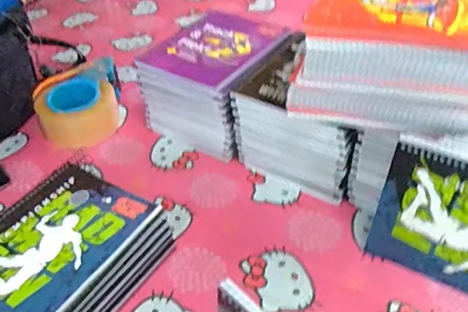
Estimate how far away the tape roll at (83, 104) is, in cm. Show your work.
Opposite edges: (34, 109), (118, 83)
Real size ≈ 14.3 cm
Size in pixels = sqrt((118 - 34)^2 + (109 - 83)^2) = 88 px
Focal length ≈ 450 px
Depth = focal length * real size / size in pixels = 450 * 14.3 / 88 = 73.1 cm
